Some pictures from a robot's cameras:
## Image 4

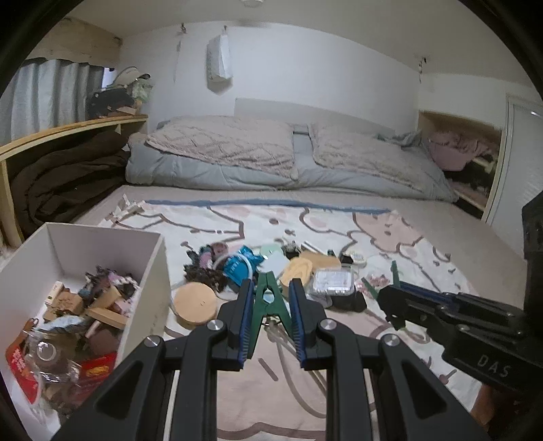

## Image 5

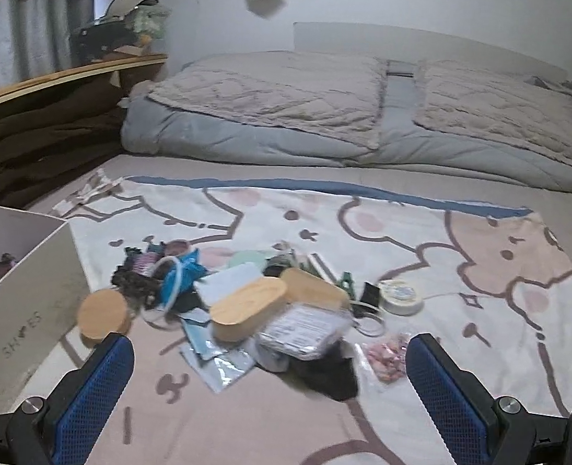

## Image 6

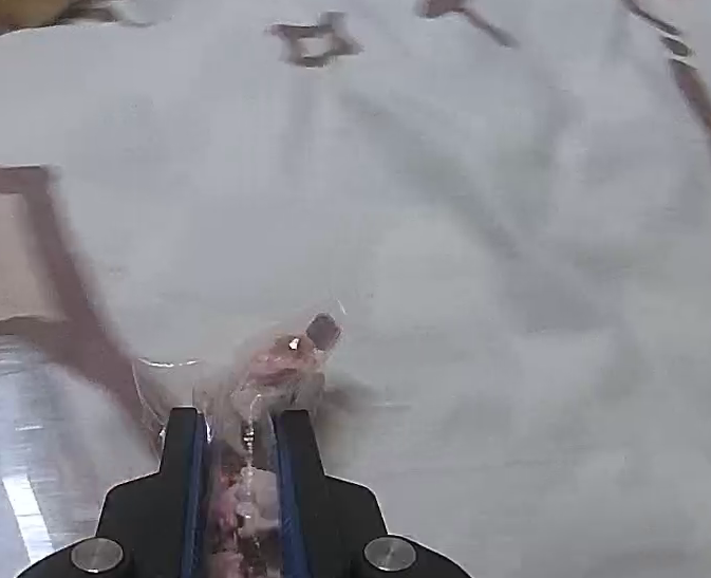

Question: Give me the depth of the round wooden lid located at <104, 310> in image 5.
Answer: 12.5 in

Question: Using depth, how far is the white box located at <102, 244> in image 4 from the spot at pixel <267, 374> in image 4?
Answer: 12.0 in

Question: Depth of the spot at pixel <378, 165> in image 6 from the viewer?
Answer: 7.0 in

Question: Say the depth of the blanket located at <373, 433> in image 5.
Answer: 8.5 in

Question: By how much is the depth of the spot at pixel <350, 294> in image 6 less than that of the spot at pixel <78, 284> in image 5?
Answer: 6.9 in

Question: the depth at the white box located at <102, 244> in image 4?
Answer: 9.9 in

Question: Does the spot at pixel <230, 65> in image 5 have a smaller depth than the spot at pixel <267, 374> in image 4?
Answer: no

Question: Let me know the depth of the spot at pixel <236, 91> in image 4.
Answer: 39.9 in

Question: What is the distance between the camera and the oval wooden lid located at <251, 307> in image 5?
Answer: 12.0 in

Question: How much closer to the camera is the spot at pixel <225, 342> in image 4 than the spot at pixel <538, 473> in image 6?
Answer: 2.2 in

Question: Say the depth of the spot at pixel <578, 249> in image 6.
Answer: 6.6 in

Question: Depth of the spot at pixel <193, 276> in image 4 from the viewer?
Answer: 12.8 in

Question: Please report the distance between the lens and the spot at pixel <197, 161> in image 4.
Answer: 31.0 in

